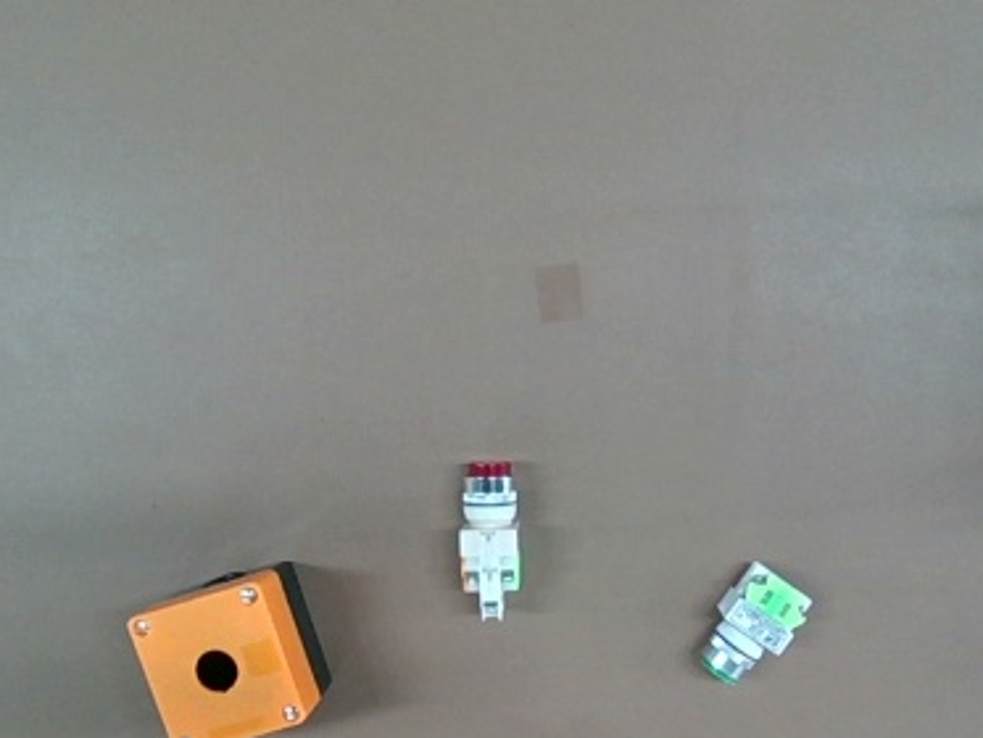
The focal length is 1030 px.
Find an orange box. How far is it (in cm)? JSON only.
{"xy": [230, 652], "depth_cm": 51.4}
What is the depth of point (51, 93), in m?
0.534
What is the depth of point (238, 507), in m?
0.567
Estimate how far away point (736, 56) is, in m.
0.533
